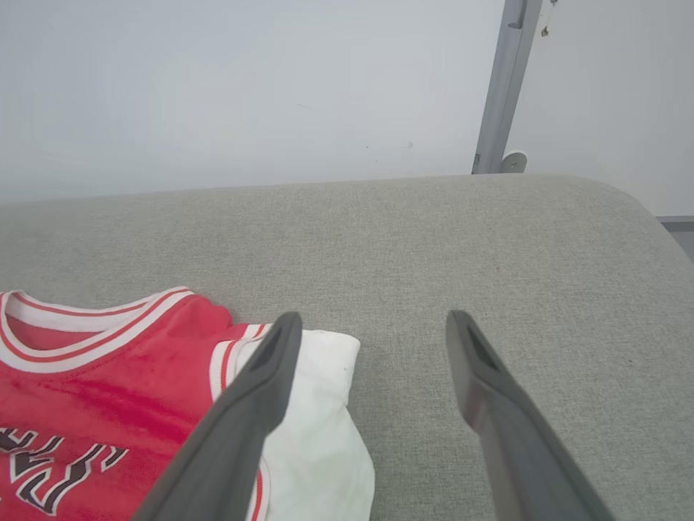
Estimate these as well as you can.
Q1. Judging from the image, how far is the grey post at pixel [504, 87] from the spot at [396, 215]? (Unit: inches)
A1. 13.1 in

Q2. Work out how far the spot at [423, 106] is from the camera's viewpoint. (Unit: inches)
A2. 19.5 in

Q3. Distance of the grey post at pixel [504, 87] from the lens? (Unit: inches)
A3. 20.6 in

